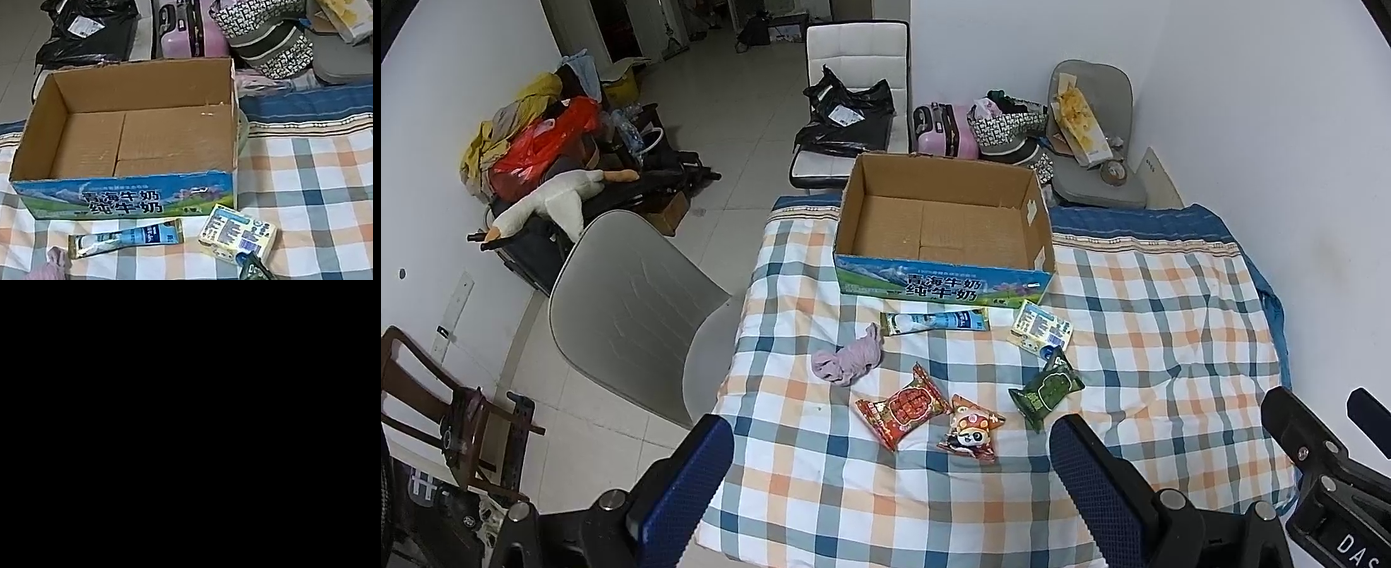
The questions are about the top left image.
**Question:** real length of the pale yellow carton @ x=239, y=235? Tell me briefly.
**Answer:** Around 99 millimetres, longest side.

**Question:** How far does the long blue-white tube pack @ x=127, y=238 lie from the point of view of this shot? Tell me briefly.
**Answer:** I'd say 613 millimetres.

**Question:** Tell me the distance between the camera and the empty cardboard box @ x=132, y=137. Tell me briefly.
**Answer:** About 745 millimetres from the camera.

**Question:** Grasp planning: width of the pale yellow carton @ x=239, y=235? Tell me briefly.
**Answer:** I'd put it at 66 millimetres.

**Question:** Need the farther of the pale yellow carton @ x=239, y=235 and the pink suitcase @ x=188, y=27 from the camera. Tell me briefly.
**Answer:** The pink suitcase is farther.

